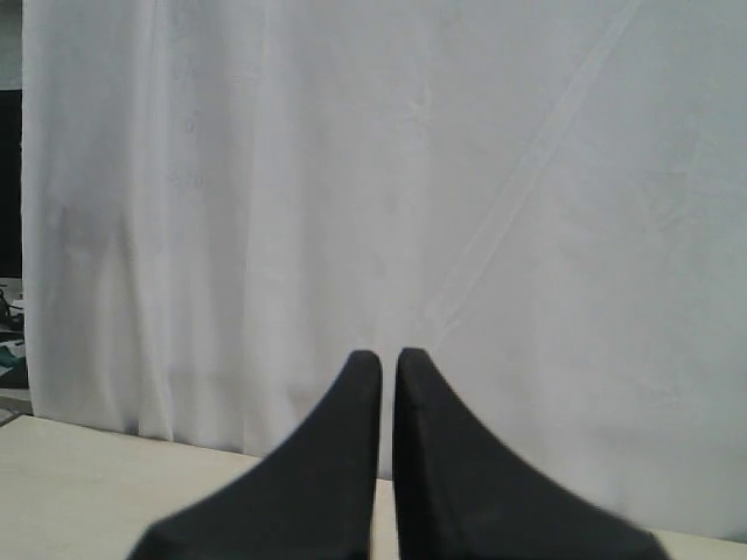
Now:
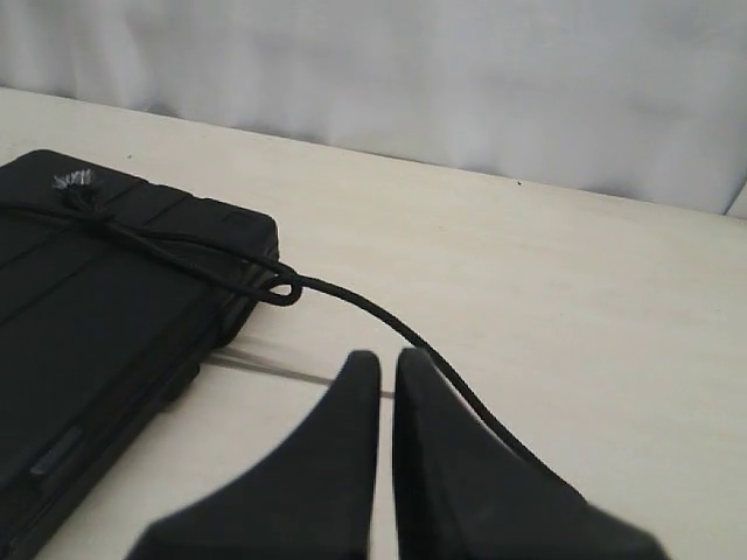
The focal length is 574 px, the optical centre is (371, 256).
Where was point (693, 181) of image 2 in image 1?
out of view
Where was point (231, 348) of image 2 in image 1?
out of view
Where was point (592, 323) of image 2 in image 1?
out of view
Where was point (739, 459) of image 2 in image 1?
out of view
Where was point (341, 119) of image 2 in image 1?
hidden
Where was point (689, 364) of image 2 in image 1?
out of view
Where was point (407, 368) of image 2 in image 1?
on the gripper
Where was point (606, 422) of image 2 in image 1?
out of view
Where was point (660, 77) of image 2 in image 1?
out of view
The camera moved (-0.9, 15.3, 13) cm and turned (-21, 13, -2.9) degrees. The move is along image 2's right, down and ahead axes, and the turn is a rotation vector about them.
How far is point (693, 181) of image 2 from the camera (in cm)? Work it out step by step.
In image 1: out of view, so can't triangulate
Estimated depth ≈ 66.2 cm
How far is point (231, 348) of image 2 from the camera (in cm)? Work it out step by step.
In image 1: out of view, so can't triangulate
Estimated depth ≈ 38.5 cm
